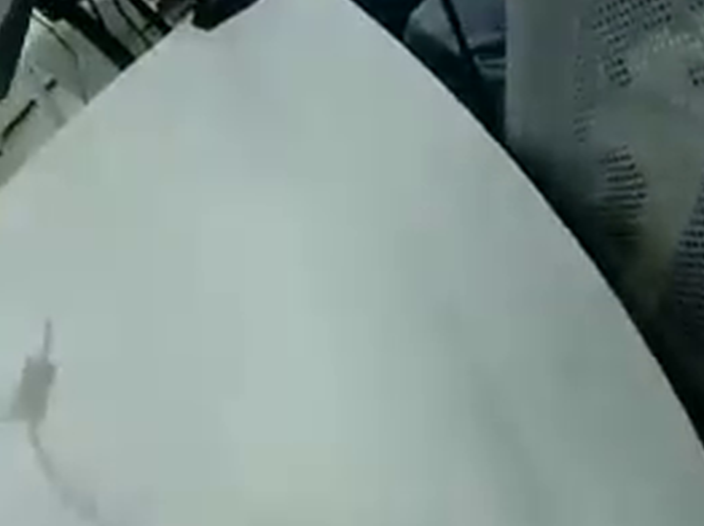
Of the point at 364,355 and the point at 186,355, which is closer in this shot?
the point at 364,355

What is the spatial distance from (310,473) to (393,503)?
0.044 m

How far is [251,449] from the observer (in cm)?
26.1

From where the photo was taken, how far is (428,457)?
21.7 centimetres

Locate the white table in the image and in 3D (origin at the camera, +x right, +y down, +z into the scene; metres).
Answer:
(433, 374), at (0.035, 0.046, 0.238)

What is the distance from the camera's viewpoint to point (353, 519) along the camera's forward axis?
0.709 feet

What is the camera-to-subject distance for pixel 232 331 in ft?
1.026

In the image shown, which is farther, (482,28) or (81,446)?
(482,28)

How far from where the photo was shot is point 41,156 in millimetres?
721

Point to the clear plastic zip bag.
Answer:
[90, 521]

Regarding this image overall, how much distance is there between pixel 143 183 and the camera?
18.72 inches

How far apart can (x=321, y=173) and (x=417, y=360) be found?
0.502ft

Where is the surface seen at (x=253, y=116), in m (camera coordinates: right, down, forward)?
(-0.073, -0.118, 0.440)

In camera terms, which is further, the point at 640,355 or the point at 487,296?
the point at 487,296

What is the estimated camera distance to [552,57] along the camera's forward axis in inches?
9.31

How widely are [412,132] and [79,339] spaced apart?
0.925 feet

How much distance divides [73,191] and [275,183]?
0.315 m

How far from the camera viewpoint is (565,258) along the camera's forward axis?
239 mm

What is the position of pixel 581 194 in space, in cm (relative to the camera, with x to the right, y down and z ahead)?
(10.8, -3.7, 25.6)
